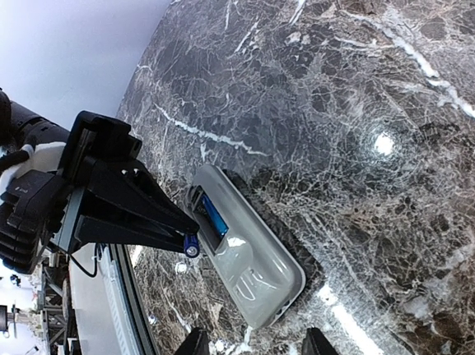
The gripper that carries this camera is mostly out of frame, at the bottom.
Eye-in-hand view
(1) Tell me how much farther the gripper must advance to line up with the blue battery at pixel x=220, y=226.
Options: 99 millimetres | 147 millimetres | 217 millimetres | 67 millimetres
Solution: 99 millimetres
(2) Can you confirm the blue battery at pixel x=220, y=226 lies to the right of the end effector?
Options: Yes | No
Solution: No
